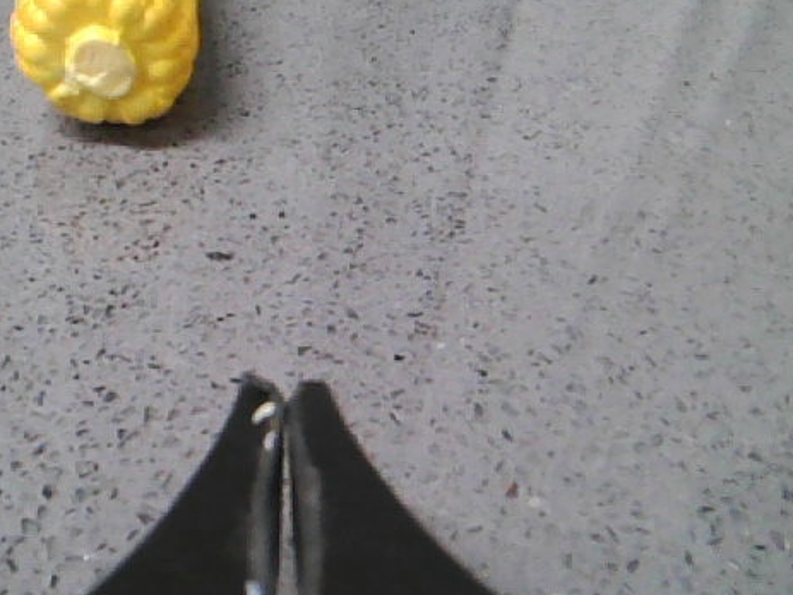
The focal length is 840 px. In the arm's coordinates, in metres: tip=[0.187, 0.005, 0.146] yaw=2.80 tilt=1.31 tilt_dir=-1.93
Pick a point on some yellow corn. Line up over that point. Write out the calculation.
Yellow corn: pixel (103, 23)
Where the gripper would land: (279, 583)
Error right in the image ≈ -0.046 m
Error up in the image ≈ 0.123 m
Image right, in the arm's axes = (cos(yaw), sin(yaw)) = (cos(2.80), sin(2.80)) = (-0.942, 0.335)
Image up, in the arm's axes = (-sin(yaw), cos(yaw)) = (-0.335, -0.942)
Move = error right · image right + error up · image up = -0.046 · (-0.942, 0.335) + 0.123 · (-0.335, -0.942) = (0.002, -0.131) m
Target = tip + move = (0.187, 0.005) + (0.002, -0.131) = (0.189, -0.126) m
Length of the move = √(0.002² + (-0.131)²) = 0.131 m
Already lined up (within 0.02 m)? 0.131 ≥ 0.02, so no
